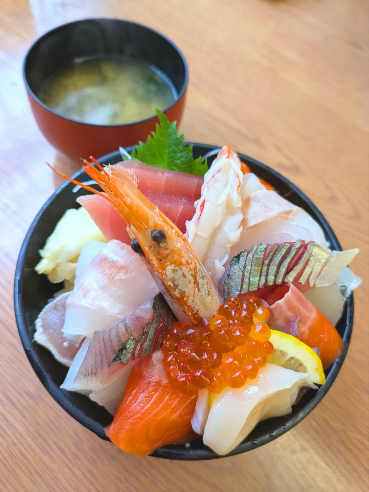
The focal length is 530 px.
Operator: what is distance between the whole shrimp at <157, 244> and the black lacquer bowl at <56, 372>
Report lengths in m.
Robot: 0.092m
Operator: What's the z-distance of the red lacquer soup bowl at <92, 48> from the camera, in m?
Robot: 0.381m
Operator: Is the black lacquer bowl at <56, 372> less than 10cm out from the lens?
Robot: no
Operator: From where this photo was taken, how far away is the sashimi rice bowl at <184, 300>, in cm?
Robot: 24.2cm
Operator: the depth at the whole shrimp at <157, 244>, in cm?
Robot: 21.9cm
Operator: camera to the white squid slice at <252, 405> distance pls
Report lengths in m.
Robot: 0.230m
